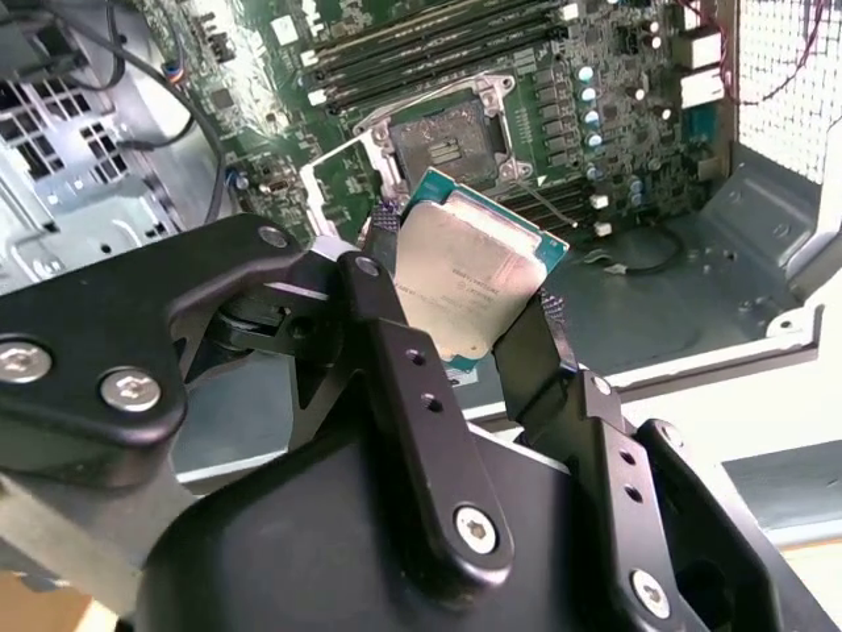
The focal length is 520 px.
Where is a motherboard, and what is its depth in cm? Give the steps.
Position in the image: (554, 105)
Edge pixels: (215, 123), (716, 123)
Apparent span = 716 - 215 = 501 px
True span ≈ 30.9 cm
Depth = focal length · true span / apparent span = 520 · 30.9 / 501 = 32.1 cm
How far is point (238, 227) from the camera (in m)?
0.101
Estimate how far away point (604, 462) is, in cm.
8.9
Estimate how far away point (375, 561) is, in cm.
6.0
